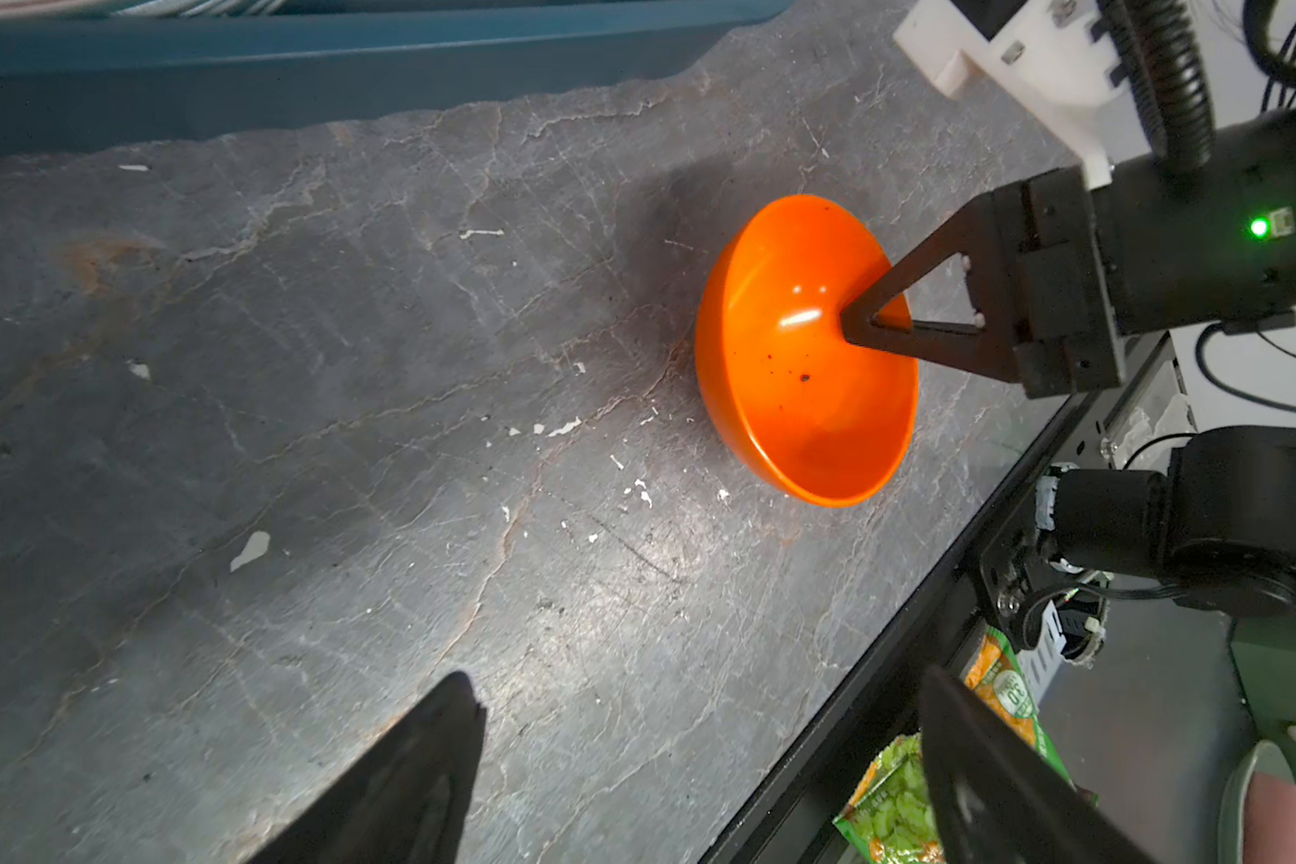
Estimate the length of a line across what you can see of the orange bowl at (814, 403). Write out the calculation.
Physical span ≈ 11.1 cm
Edges: (762, 209), (844, 506)
Apparent span = √((844 − 762)² + (506 − 209)²) = 308 px
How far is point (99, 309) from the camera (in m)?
0.146
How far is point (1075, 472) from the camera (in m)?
0.371
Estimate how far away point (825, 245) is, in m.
0.239
